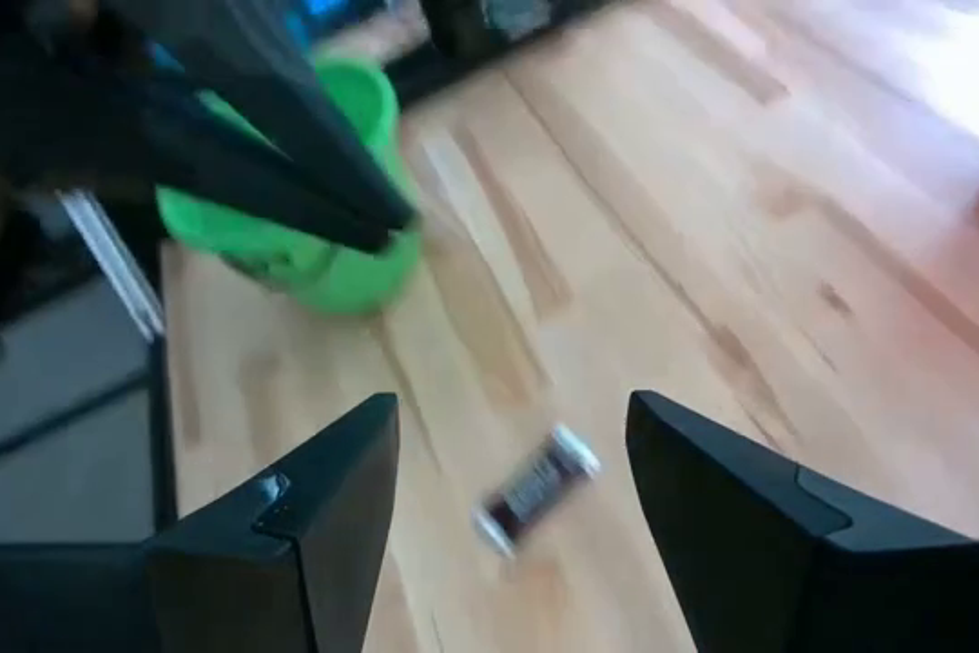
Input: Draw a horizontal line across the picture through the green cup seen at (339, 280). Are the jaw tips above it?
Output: no
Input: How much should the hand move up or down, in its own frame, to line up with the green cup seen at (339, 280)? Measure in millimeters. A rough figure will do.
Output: down by 56 millimeters
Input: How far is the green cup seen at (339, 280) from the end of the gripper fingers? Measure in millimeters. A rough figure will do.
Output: around 309 millimeters
